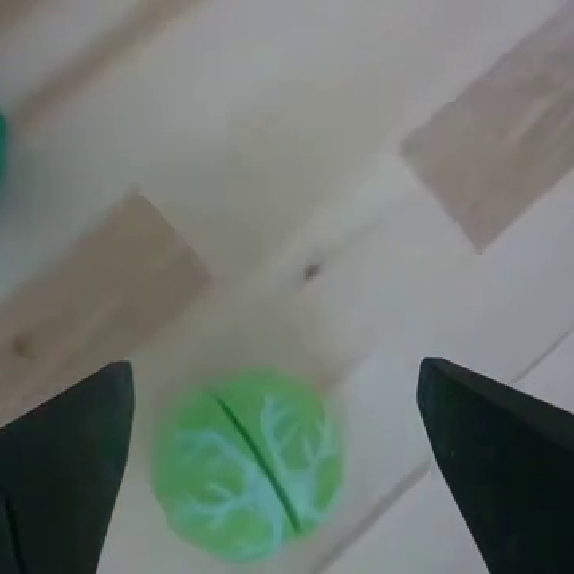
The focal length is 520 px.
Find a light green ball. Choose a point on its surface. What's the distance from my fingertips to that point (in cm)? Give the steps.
Where the fingertips would meet: at (279, 379), depth: about 10.9 cm
Light green ball: at (243, 463), depth: about 12.2 cm
Ahead = object depth - fingertip depth = 12.2 - 10.9 = 1.3 cm
Right of the fingertips: about -0.7 cm
Down from the fingertips: about 2.2 cm
Distance = sqrt(ahead^2 + right^2 + down^2) = sqrt(1.3^2 + (-0.7)^2 + 2.2^2) = 2.6 cm
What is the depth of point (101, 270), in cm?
15.8
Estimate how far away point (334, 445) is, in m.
0.132
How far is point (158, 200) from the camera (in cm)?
16.1
